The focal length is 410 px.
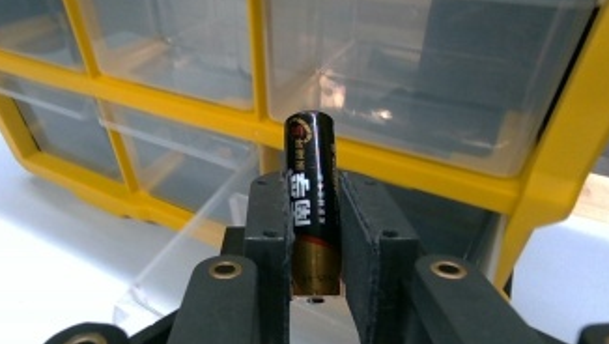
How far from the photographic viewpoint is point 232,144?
0.215 m

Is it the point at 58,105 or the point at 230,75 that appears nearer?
the point at 230,75

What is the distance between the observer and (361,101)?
0.580 feet

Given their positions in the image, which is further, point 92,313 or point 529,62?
point 92,313

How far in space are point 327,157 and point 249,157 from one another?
0.407 ft

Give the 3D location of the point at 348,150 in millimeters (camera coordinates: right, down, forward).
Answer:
(20, -10, 187)

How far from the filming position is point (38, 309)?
0.250m

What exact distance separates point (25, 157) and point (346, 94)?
30.5cm

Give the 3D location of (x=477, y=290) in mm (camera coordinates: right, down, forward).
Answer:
(27, 18, 64)

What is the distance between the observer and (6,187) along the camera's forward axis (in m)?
0.346

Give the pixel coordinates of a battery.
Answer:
(312, 204)

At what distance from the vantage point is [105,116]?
0.828ft

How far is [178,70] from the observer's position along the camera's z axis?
0.703 feet

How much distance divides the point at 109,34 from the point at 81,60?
0.120 ft

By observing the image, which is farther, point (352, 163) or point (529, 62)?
point (352, 163)

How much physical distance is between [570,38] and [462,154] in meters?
0.054

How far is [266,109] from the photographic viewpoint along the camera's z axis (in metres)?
0.199

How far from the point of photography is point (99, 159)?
306 millimetres
